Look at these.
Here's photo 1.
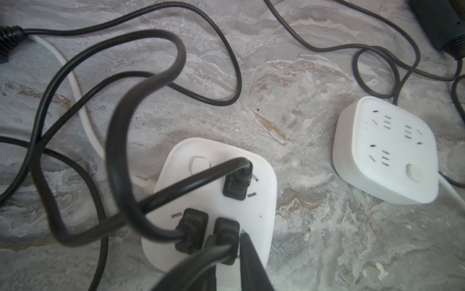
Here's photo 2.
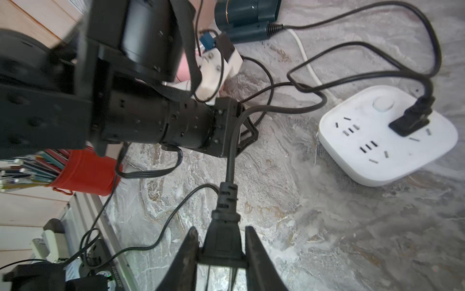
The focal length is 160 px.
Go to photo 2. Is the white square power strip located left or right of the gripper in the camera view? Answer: right
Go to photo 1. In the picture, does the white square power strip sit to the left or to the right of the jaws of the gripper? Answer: right
